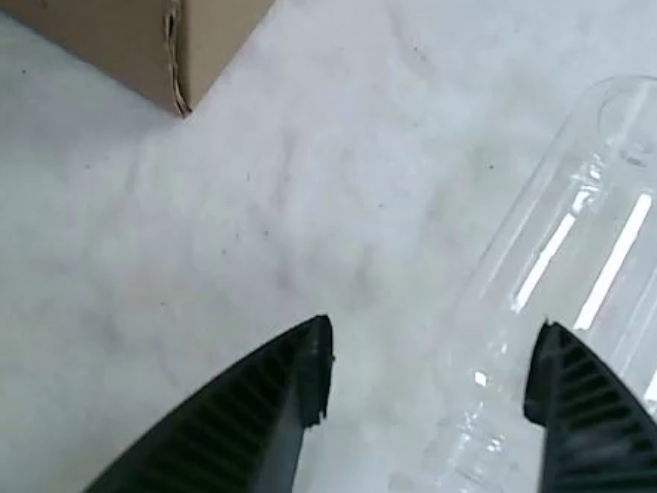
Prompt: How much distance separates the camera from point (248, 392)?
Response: 11.5 cm

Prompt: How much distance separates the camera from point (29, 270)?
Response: 17.9 cm

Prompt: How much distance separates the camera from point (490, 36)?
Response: 23.7 cm

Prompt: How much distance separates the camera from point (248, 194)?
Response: 19.5 cm

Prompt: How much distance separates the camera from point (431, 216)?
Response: 20.3 cm

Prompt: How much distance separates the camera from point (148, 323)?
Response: 17.9 cm

